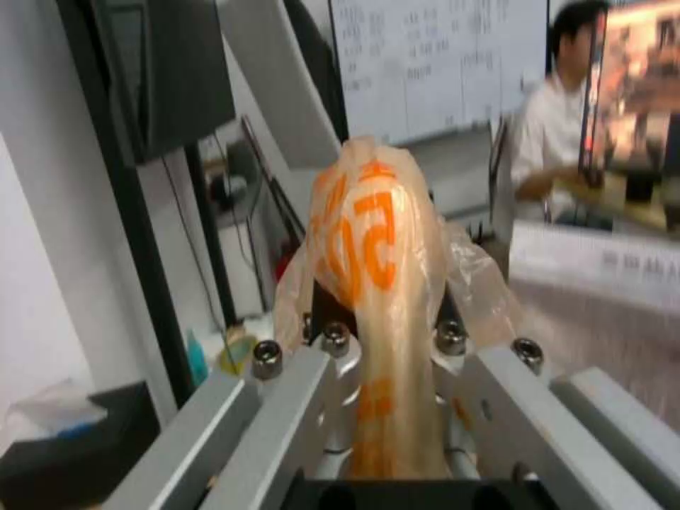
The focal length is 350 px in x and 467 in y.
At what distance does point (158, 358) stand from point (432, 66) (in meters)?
2.377

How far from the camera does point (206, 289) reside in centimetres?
129.7

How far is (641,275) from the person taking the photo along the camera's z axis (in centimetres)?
24.2

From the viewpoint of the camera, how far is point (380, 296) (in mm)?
98

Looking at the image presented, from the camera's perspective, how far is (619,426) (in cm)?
6.5

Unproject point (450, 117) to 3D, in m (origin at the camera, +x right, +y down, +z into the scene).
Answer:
(0.831, -0.791, 2.684)

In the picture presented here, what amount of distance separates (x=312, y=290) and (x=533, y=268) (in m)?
0.234

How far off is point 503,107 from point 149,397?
2867mm

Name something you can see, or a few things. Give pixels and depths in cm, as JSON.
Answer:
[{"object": "beige bun", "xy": [376, 241], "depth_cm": 10.2}]

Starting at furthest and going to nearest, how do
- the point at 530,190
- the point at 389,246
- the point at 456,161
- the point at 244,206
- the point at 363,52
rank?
the point at 456,161, the point at 363,52, the point at 244,206, the point at 530,190, the point at 389,246

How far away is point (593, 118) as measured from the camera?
1.119m

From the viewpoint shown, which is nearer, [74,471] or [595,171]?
[74,471]

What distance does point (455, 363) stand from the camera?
0.302 ft

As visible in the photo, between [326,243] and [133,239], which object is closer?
[326,243]

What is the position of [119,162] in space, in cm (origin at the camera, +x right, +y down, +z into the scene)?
(-44.8, -13.5, 68.3)

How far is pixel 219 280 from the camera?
133.0 centimetres

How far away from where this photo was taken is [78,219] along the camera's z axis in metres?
0.676

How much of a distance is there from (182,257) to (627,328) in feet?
3.781
